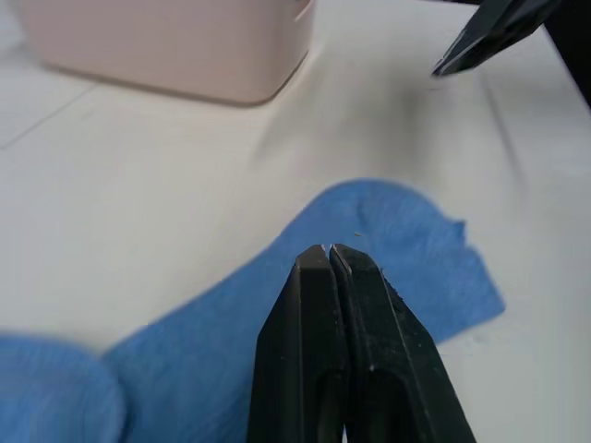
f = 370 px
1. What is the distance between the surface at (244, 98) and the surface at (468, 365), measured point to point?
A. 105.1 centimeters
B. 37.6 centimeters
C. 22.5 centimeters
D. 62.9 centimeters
C
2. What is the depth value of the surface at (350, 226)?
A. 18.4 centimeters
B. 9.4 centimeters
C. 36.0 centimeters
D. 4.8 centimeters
A
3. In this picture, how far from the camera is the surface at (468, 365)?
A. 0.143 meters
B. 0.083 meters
A
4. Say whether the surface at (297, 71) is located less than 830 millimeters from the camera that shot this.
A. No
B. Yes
B
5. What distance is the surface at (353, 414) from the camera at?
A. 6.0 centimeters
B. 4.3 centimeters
A
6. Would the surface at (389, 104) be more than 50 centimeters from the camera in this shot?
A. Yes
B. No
B
